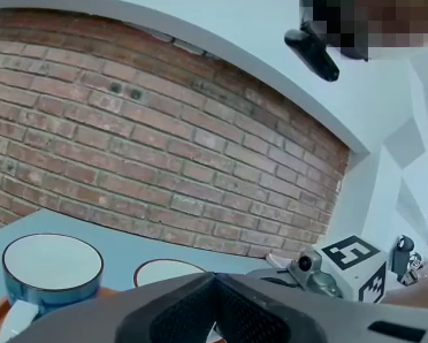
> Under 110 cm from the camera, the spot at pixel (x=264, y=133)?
yes
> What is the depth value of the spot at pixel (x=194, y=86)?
56.1 cm
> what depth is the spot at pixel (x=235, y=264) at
54.7 cm
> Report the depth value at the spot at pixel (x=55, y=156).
42.3 cm
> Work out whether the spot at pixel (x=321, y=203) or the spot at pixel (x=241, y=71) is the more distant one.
the spot at pixel (x=321, y=203)
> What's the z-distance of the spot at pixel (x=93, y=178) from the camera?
46.6 cm
